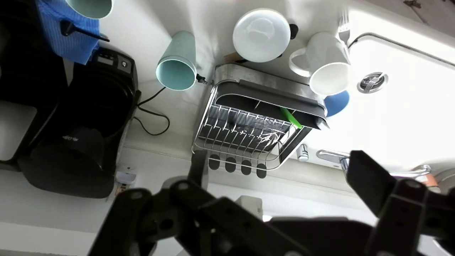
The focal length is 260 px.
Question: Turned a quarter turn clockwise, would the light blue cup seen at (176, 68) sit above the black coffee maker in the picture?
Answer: No.

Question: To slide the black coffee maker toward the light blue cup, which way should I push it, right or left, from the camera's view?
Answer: Right.

